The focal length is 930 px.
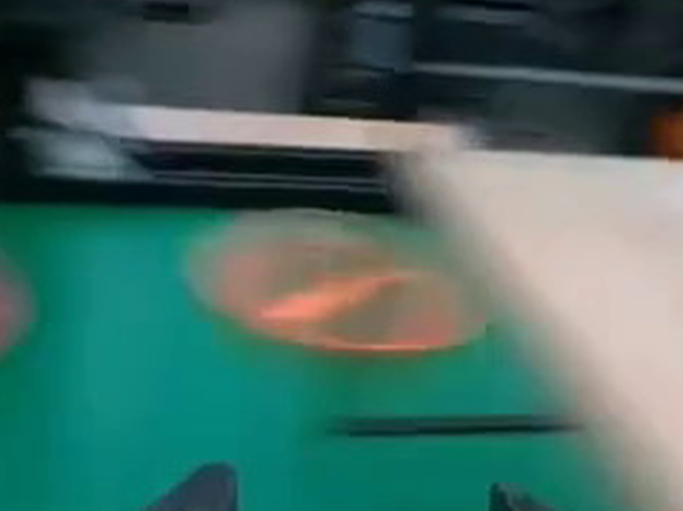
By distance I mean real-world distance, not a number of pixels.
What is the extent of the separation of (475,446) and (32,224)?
11.85 inches

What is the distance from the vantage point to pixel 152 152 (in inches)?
25.32

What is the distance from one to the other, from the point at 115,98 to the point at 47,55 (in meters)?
0.10

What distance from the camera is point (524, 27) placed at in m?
3.04

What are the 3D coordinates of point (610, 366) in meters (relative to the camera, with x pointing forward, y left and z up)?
(0.255, -0.072, -0.031)

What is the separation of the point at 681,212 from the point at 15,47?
1.305 feet

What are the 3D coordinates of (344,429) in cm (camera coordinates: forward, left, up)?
(44.1, -0.1, -8.4)

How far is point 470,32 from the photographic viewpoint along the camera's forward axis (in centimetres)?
297.4

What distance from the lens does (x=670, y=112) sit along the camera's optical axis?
3218mm

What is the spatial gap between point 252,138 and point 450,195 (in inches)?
15.07

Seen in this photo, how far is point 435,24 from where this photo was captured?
9.594 feet

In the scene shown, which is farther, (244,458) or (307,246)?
(307,246)

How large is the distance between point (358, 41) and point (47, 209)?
7.776 ft

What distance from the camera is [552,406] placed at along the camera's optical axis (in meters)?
0.49

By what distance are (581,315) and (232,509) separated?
0.20 m

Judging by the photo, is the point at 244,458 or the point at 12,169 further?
the point at 12,169

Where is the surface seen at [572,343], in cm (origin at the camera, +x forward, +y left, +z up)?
(26.2, -6.4, -2.5)

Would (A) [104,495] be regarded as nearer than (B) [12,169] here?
Yes

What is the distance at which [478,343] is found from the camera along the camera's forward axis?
1.737 feet

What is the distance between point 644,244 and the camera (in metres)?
0.33

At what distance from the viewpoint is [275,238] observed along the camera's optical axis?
0.58m
